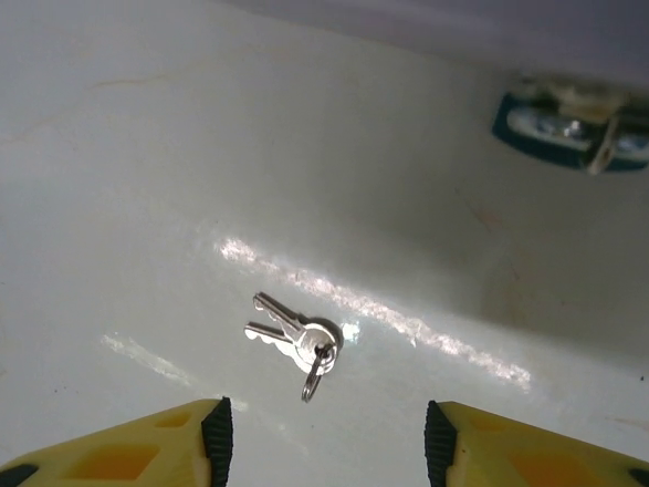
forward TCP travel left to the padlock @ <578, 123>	2.6 cm
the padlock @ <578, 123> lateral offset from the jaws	5.2 cm right
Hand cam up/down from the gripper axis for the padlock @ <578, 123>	up
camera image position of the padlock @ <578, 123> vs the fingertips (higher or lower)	higher
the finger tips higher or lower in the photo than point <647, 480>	higher
